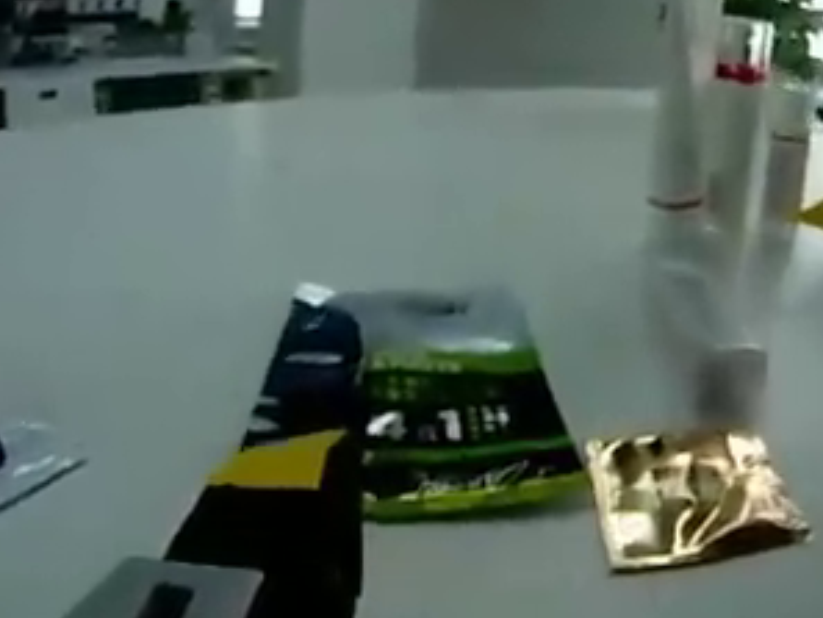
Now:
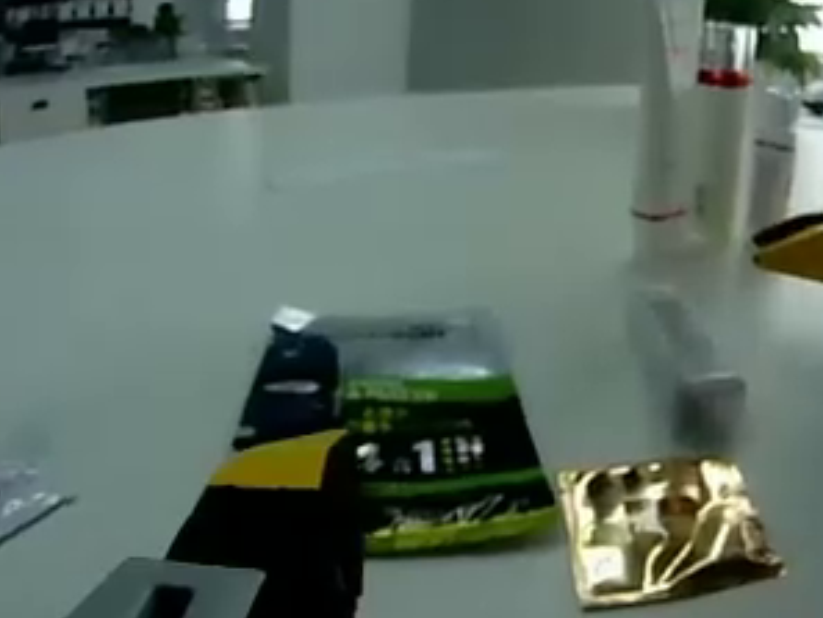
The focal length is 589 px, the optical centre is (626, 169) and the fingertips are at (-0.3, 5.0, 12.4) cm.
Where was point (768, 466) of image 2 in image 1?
[792, 436]
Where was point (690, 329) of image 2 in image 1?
[712, 304]
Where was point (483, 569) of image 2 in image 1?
[512, 532]
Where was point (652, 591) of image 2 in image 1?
[682, 554]
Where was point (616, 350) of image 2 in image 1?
[637, 326]
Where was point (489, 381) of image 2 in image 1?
[512, 354]
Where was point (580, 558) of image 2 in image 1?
[609, 522]
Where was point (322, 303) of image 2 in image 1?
[342, 280]
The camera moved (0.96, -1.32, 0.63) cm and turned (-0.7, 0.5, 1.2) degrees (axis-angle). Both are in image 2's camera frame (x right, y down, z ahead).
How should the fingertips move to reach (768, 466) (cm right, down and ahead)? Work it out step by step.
In image 1: (792, 436)
Lens distortion: too large to triangulate
Estimated depth ~ 19.9 cm
Right of the camera ~ 5.4 cm
Down from the camera ~ 11.3 cm
Offset = (right, down, depth) - fingertips = (5.4, 11.3, 19.9) - (-0.3, 5.0, 12.4) = (5.7, 6.3, 7.5) cm
Between the fingers? no
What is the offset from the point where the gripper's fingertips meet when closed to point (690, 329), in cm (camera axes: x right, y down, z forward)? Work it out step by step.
In image 1: (712, 304)
Lens distortion: small
With the camera's turn undone = (712, 304) rotated by (0.7, -0.5, -1.2) degrees = (709, 295)
Shift in y = 295 - 329 = -34 px
Pixels from centre = 295 - 169 = 126 px
Depth = (focal length * move down - pixels from centre * move ahead) / shift = (589 * (-1.32) - 126 * 0.63) / (-34) = (-777.48 - 79.38) / (-34) = -856.86 / (-34) = 25.2 cm
Right of the camera ~ 2.8 cm
Down from the camera ~ 7.1 cm
Offset = (right, down, depth) - fingertips = (2.8, 7.1, 25.2) - (-0.3, 5.0, 12.4) = (3.1, 2.1, 12.8) cm
Between the fingers? no
